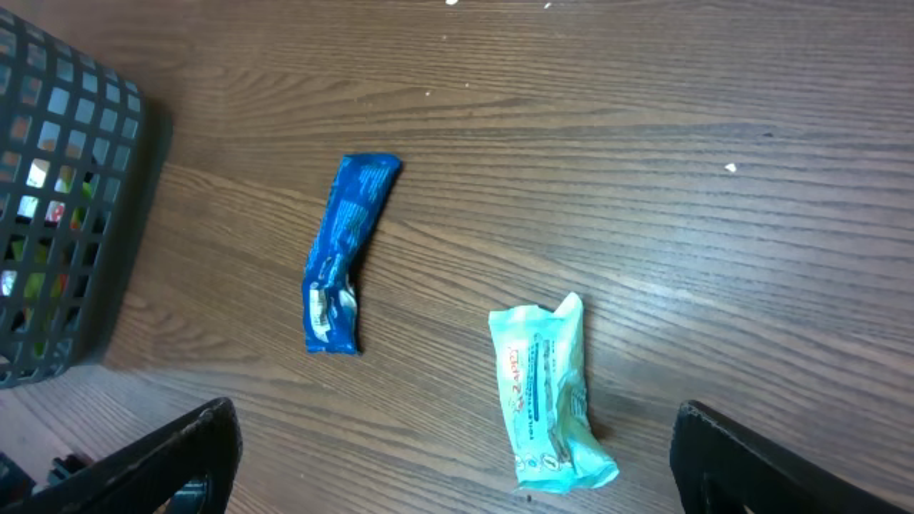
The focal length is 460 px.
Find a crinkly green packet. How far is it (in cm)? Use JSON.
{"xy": [563, 463], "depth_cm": 28.2}
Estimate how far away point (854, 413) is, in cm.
26.5
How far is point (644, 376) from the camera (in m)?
0.312
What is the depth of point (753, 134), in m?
0.304
